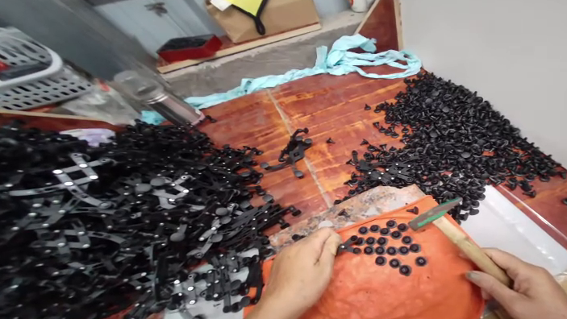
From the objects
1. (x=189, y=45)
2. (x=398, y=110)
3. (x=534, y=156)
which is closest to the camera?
(x=534, y=156)

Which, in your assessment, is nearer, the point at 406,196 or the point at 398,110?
the point at 406,196

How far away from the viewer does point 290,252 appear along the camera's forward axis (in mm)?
316

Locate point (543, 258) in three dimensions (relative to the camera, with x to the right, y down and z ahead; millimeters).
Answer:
(327, 175, 232)

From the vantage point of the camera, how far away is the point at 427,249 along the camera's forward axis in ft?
0.968

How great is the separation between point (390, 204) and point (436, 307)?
18.2 cm

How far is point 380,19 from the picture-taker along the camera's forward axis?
0.588 meters

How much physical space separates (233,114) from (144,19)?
293 millimetres

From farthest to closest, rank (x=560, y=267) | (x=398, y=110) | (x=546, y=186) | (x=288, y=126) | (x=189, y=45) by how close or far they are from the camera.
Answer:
(x=189, y=45) → (x=288, y=126) → (x=398, y=110) → (x=546, y=186) → (x=560, y=267)

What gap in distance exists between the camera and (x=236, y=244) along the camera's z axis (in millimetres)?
431

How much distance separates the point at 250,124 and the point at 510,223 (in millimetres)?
604

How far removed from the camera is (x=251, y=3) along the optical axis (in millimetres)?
599

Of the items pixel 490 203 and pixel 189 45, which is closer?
pixel 490 203

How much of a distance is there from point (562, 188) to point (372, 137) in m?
0.352

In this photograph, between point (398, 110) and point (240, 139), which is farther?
point (240, 139)

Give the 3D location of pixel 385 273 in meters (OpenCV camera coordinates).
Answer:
(0.127, 0.202, 0.306)

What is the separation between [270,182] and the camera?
1.752ft

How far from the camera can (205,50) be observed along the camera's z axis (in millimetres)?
682

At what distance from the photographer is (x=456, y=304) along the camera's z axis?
24.6 cm

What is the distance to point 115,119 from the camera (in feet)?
2.560

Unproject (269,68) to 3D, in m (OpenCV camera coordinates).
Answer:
(-0.027, -0.311, 0.719)

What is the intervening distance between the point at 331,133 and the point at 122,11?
52.1cm

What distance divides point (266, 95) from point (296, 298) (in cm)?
62.4
